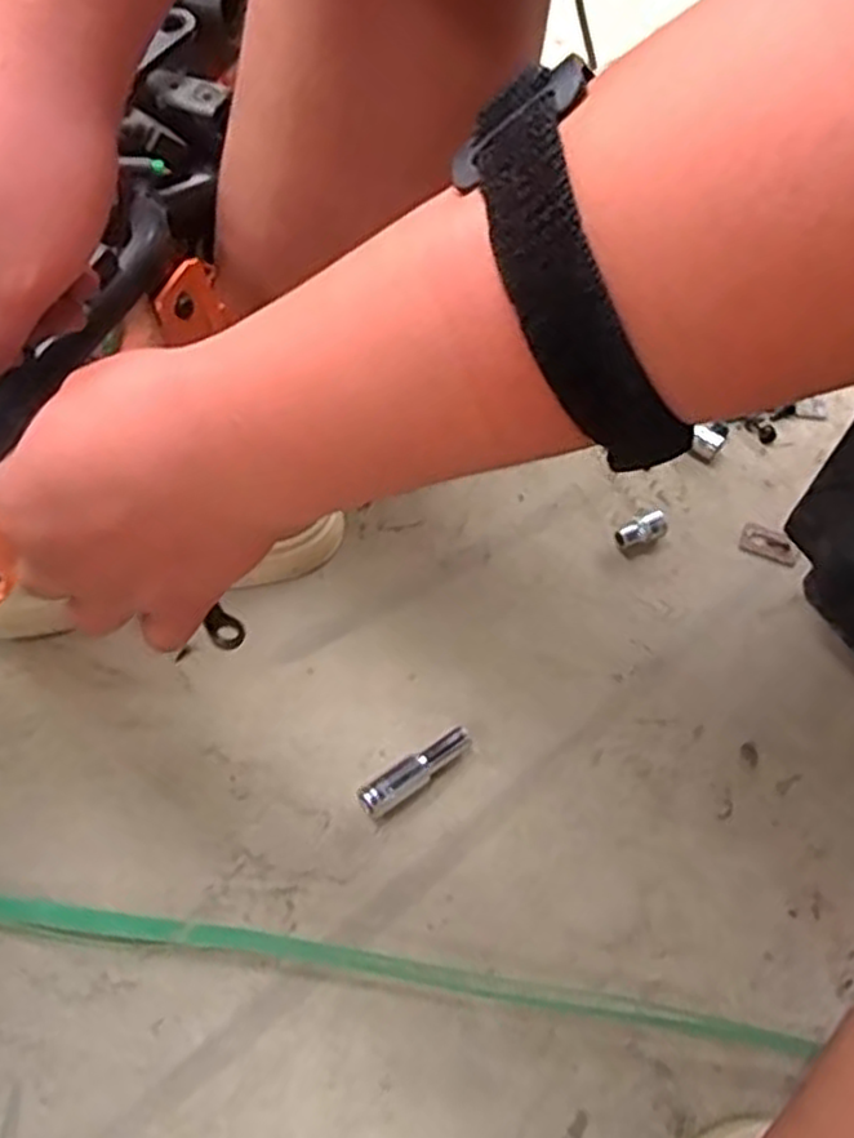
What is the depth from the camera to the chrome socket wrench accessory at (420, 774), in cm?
54.8
